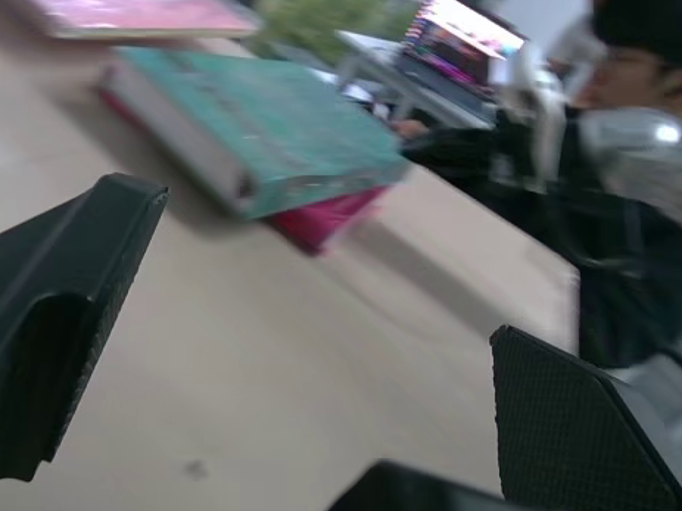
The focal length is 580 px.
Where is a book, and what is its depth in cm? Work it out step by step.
Position in the image: (257, 124)
Edge pixels: (150, 49), (343, 195)
Size in the image = sqrt((343 - 150)**2 + (195 - 49)**2) = 242 px
Actual size ~ 17.5 cm
Distance = focal length * actual size / size in the image = 580 * 17.5 / 242 = 41.9 cm
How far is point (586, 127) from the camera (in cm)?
40.7
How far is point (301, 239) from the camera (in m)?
0.408
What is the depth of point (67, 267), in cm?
6.5
